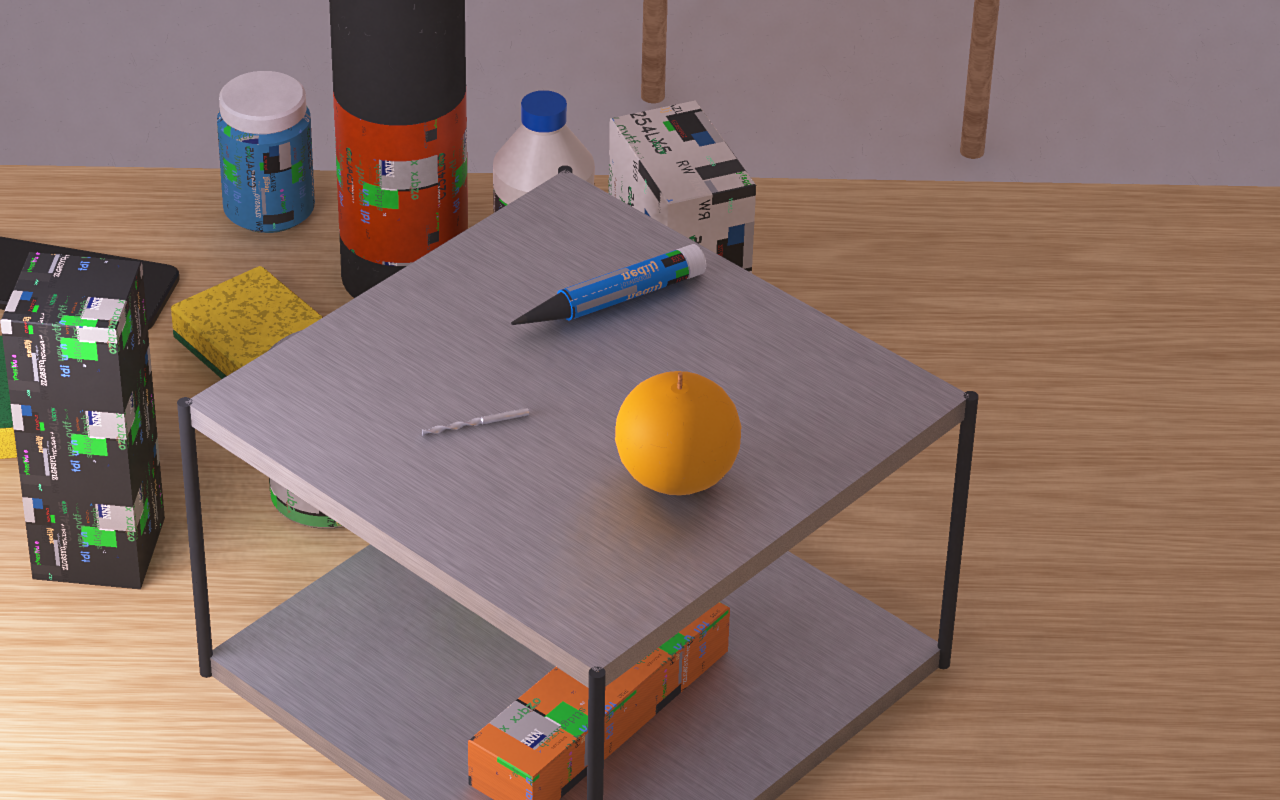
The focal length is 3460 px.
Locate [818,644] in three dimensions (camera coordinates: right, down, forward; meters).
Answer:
(0.108, 0.148, 2.089)

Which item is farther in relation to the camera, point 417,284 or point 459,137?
point 459,137

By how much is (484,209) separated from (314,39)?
1725 mm

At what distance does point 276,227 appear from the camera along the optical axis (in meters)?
2.413

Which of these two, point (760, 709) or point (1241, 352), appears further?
point (1241, 352)

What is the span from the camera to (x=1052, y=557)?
217.6cm

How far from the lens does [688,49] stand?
13.534ft

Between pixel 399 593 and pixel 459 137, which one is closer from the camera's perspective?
pixel 399 593

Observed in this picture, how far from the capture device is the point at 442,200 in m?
2.309

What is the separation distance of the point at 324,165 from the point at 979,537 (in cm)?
186.4

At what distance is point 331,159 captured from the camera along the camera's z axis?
3.937 metres

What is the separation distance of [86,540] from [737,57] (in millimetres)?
2109

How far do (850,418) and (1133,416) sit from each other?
0.397m

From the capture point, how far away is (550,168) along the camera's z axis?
7.461 feet

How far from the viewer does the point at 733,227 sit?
2.213m

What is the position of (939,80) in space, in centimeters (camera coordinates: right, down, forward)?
(35.4, -37.7, 408.5)

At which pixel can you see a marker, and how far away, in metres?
(619, 286), 2.012 metres

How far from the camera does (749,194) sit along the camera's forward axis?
220.1 cm
